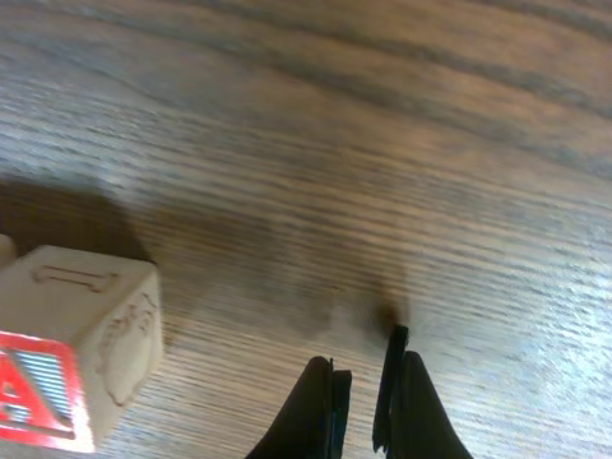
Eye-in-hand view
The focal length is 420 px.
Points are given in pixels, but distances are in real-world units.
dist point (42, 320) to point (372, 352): 7 cm.
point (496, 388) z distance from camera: 10 cm.
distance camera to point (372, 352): 10 cm.
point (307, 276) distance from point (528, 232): 5 cm.
